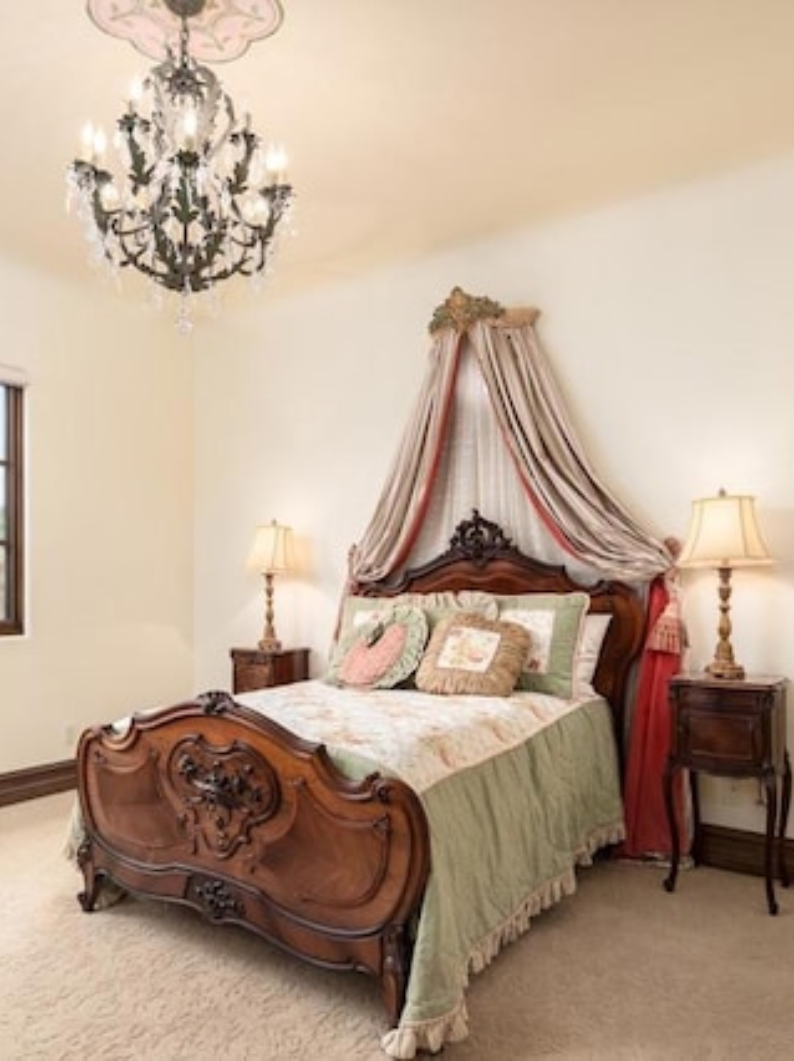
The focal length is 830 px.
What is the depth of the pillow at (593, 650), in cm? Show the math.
Endpoints: (597, 613), (581, 695)
Actual size ≈ 36.7 cm
Size in the image = √((597 − 581)² + (695 − 613)²) = 84 px
Distance = focal length × actual size / size in the image = 830 × 36.7 / 84 = 362.6 cm
